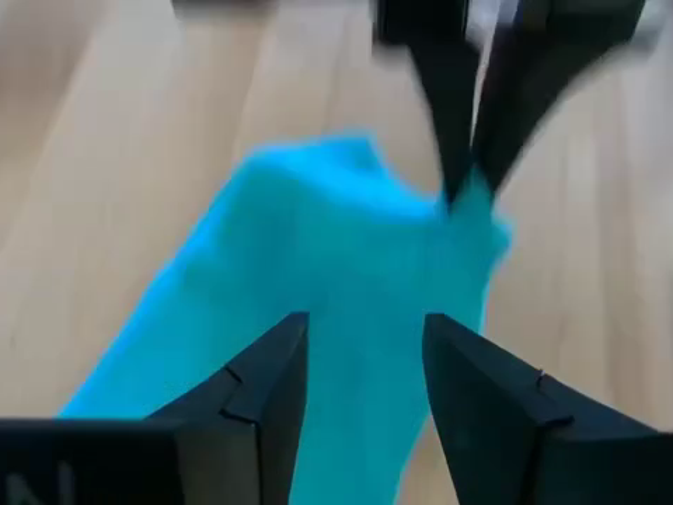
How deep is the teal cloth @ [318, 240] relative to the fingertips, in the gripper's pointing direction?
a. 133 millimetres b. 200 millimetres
a
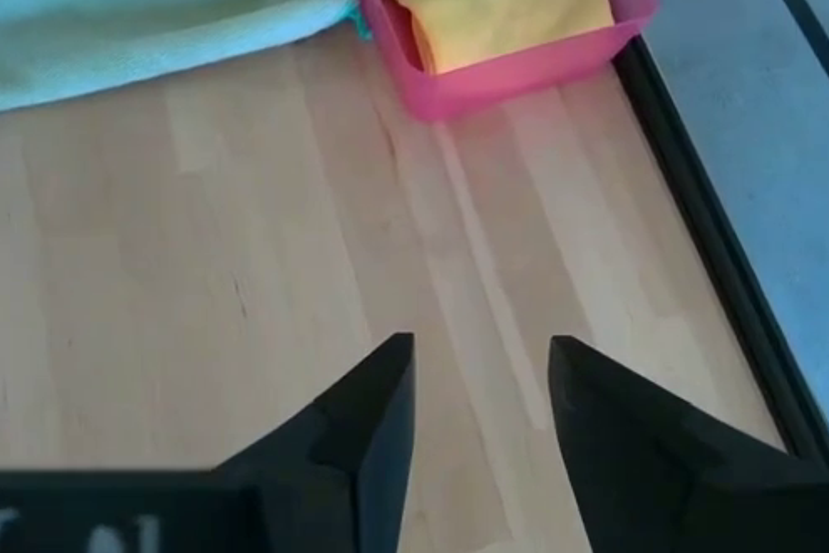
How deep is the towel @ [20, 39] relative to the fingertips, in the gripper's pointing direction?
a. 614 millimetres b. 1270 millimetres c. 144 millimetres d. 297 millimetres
d
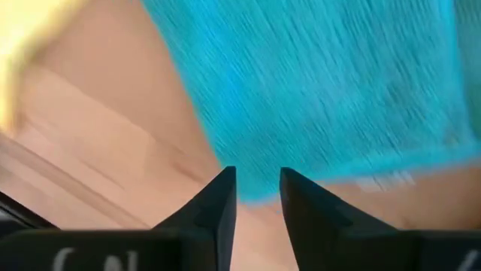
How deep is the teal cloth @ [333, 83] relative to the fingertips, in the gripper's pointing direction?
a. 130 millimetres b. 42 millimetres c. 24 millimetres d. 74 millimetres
b
